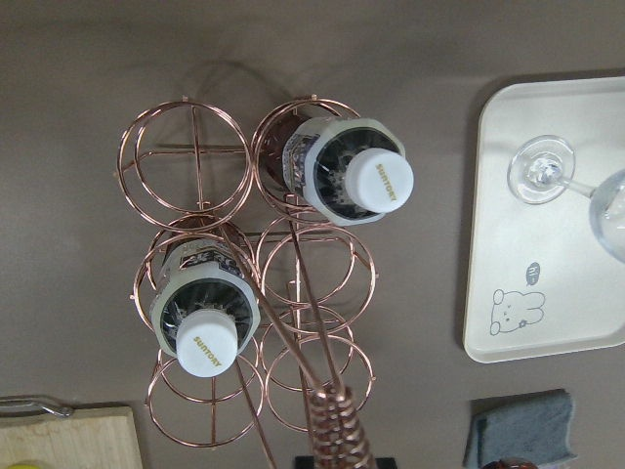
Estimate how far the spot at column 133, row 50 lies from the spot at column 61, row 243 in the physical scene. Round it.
approx 0.19 m
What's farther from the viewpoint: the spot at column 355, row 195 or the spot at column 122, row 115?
The farther one is the spot at column 122, row 115.
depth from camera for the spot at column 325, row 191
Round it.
About 0.26 m from the camera.
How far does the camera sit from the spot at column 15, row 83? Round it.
Its depth is about 0.37 m.
